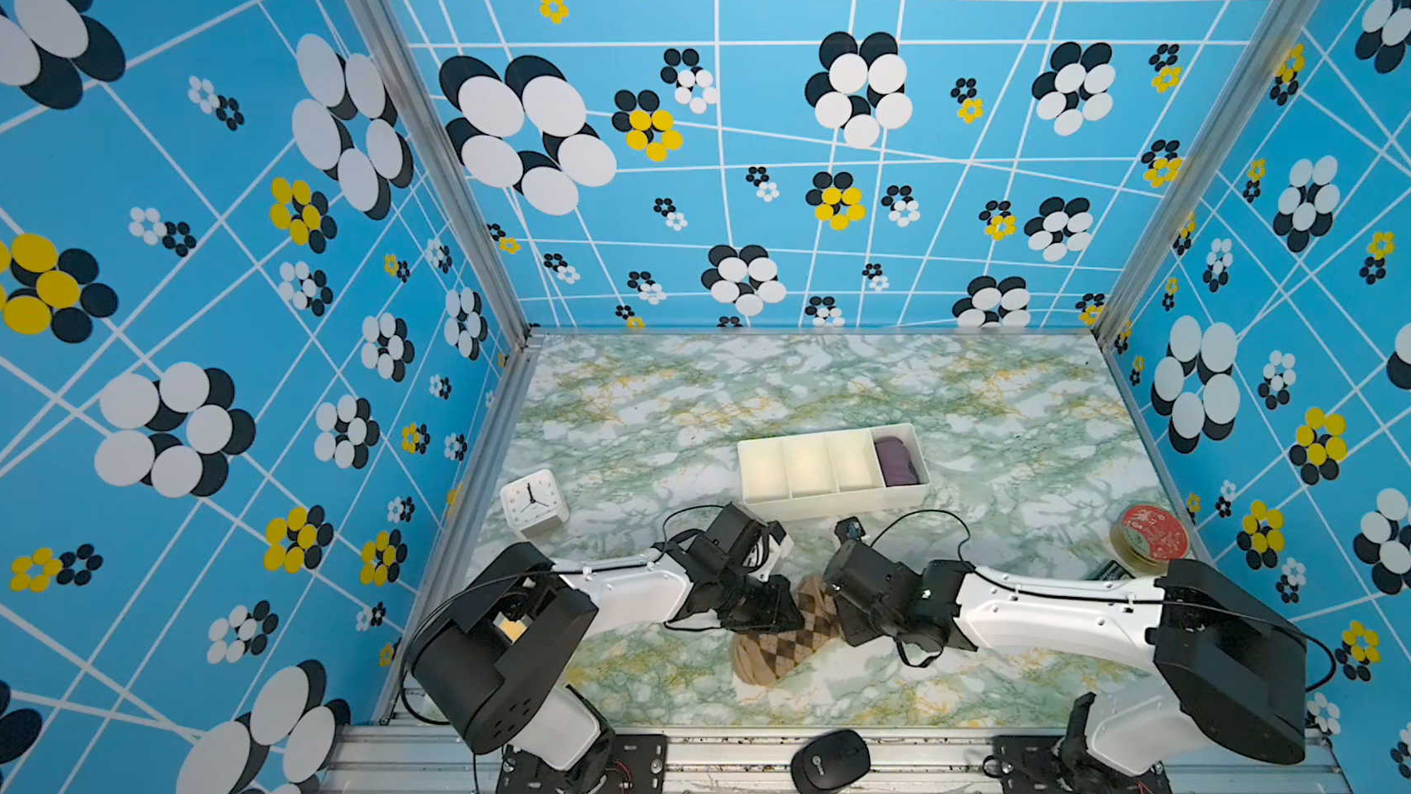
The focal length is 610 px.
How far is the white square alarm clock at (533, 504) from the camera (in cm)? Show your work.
Actual size ≈ 9.6 cm
Edges: (503, 516), (563, 492)
Size in pixels = sqrt((563 - 503)^2 + (516 - 492)^2) = 65 px
Distance from the camera = focal length * actual size / size in pixels = 610 * 9.6 / 65 = 90.1 cm
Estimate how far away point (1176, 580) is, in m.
0.47
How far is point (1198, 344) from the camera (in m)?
1.00
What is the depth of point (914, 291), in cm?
119.5
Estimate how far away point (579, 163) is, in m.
0.99
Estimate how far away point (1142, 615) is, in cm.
47.1
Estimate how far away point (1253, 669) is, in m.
0.43
